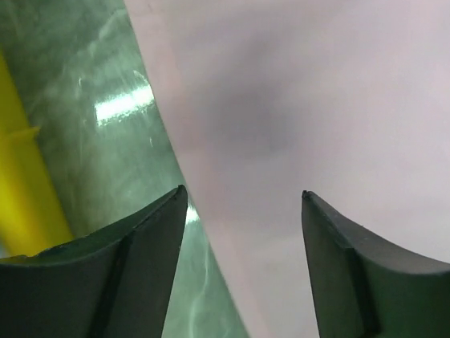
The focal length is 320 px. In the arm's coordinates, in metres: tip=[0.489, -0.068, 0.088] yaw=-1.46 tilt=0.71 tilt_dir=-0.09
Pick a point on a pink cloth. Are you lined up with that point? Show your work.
Pink cloth: pixel (361, 86)
Spot straight below the gripper: (231, 167)
Gap right in the image ≈ 0.090 m
Gap up in the image ≈ 0.056 m
Image right, in the arm's axes = (cos(yaw), sin(yaw)) = (cos(-1.46), sin(-1.46)) = (0.111, -0.994)
Image up, in the arm's axes = (-sin(yaw), cos(yaw)) = (0.994, 0.111)
Move = gap right × image right + gap up × image up = 0.090 × (0.111, -0.994) + 0.056 × (0.994, 0.111) = (0.066, -0.083) m
Target = tip + move = (0.489, -0.068) + (0.066, -0.083) = (0.555, -0.151) m
Length of the move = √(0.066² + (-0.083)²) = 0.106 m
Lined up (within 0.02 m)? 0.106 ≥ 0.02, so no
